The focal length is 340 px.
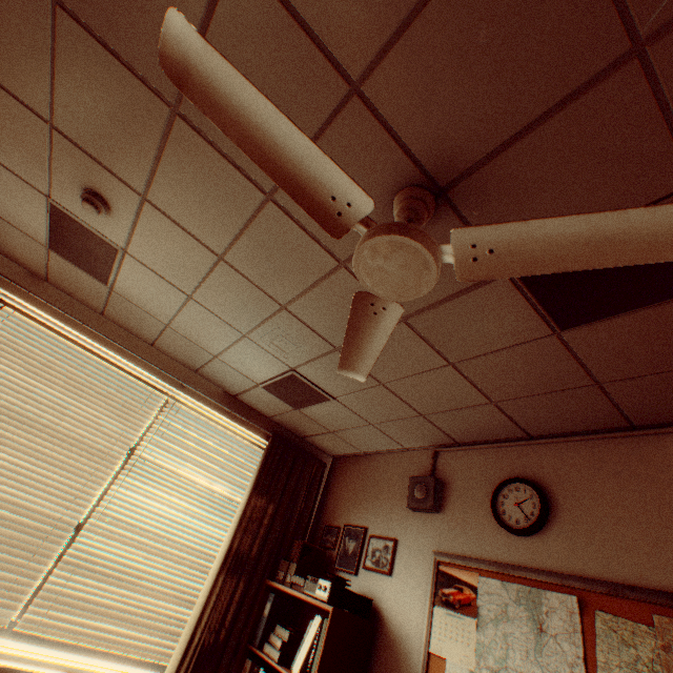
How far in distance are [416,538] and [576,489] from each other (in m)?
1.40

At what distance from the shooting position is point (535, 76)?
110cm

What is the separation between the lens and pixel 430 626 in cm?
252

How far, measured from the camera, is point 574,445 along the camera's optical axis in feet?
8.32

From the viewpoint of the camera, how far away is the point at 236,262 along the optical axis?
224cm

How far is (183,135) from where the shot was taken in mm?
1647

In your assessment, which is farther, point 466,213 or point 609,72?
point 466,213

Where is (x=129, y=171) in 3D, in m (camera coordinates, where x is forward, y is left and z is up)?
(1.92, 1.18, 0.94)

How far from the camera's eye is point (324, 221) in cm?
128

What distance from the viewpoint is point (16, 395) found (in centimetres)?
301

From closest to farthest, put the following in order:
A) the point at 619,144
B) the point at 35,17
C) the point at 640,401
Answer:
the point at 619,144
the point at 35,17
the point at 640,401

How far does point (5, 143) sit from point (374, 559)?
424 centimetres

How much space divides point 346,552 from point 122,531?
2.19 m

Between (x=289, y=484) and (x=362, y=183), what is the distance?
3569 millimetres

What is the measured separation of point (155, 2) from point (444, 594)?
12.4ft

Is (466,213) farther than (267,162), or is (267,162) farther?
(466,213)

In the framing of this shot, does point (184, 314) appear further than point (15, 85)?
Yes

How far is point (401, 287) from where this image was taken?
1.33m

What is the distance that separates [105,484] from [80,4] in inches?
138

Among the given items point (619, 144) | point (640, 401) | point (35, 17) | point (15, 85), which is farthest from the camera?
point (640, 401)

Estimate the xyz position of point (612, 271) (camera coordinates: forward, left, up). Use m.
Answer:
(1.52, -1.24, 0.29)

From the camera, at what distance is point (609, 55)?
40.1 inches

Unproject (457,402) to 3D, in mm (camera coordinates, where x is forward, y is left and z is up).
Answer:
(2719, -981, -531)
